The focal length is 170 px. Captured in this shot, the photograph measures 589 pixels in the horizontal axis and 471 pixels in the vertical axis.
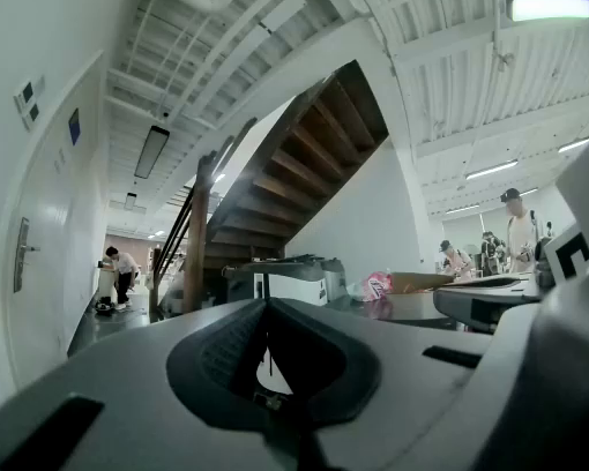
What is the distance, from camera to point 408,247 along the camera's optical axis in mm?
1924

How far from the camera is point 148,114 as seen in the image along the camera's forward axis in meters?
1.07

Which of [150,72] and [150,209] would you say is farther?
[150,209]

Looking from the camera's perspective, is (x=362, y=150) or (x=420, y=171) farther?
(x=420, y=171)

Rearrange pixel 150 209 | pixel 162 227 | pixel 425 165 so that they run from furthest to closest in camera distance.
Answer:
1. pixel 162 227
2. pixel 150 209
3. pixel 425 165

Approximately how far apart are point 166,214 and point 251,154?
4609mm

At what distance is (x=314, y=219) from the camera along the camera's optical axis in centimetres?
260.3

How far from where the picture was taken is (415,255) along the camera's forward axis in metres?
1.88

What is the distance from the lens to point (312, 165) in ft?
6.32

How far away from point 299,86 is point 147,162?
207.8 cm

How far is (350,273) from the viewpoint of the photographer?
223.7 centimetres

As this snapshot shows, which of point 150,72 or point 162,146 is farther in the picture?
point 162,146

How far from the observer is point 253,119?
1473mm

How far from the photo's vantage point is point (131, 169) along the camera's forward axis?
217.0 cm

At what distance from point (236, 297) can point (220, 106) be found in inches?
75.79

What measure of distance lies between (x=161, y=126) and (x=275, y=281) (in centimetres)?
200.7

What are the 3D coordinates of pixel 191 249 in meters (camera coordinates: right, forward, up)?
(-1.142, 1.748, -0.185)

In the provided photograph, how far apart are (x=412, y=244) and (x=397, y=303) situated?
1357 mm

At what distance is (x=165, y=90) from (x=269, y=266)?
1.70m

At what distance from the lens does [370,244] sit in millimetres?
2157

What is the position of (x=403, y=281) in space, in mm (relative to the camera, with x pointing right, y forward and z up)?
(872, 1320, -373)

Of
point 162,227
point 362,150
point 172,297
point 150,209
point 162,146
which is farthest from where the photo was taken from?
point 162,227

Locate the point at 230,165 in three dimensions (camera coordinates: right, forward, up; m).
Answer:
(-0.700, 1.746, 0.774)
